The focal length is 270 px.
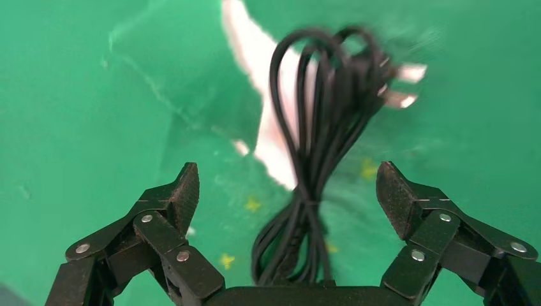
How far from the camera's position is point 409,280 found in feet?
0.25

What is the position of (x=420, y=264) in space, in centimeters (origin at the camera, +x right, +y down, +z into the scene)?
(4.5, 3.3, 8.1)

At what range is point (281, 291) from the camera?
0.237 ft

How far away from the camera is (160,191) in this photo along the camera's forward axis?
4.90 inches

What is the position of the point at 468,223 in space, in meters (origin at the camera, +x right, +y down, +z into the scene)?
(0.075, 0.026, 0.103)

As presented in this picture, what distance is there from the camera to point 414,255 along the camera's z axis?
8.4cm

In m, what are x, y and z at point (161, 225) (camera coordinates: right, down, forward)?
(-0.038, 0.027, 0.099)

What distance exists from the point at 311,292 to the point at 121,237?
7.1 cm

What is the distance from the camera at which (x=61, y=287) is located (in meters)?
0.08

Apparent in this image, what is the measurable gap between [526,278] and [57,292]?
0.13 m

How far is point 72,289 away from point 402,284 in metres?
0.09

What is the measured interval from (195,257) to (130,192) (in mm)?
197

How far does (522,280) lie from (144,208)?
0.13 m

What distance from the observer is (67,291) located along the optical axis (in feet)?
0.25

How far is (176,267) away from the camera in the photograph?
0.08m

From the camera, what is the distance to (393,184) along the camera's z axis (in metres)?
0.14

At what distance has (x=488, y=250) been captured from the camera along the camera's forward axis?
94 millimetres
